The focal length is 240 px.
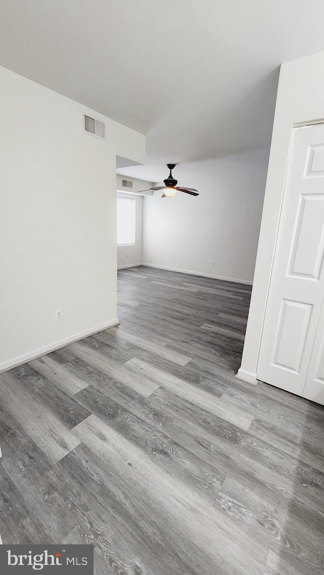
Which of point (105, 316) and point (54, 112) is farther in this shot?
point (105, 316)

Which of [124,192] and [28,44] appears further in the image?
[124,192]

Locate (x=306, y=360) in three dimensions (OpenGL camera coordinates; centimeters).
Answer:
(116, -59, -196)

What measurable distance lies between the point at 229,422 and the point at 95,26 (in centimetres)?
269

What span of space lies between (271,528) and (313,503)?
0.30 metres

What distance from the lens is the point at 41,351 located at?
2.48 metres

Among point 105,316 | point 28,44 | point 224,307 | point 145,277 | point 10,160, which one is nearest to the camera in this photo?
point 28,44

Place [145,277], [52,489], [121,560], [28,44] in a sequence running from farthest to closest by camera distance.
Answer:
[145,277]
[28,44]
[52,489]
[121,560]

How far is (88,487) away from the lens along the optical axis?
4.23ft

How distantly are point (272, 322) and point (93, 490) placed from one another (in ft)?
5.57

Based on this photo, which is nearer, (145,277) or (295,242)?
(295,242)

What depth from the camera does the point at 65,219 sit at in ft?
8.07

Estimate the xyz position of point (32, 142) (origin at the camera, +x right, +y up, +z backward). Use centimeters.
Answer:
(-112, 125, -209)

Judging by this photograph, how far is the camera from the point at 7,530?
43.0 inches

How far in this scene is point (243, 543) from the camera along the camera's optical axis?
1.09 m

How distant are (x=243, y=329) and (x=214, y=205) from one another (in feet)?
12.2

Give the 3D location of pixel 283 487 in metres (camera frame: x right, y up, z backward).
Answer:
(0.66, -1.09, -1.33)

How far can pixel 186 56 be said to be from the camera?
167 cm

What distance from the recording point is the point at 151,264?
24.9 feet

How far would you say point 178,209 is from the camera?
6.63m

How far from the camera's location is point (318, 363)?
6.30 ft

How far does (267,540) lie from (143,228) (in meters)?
7.15

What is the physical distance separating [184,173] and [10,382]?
519 centimetres
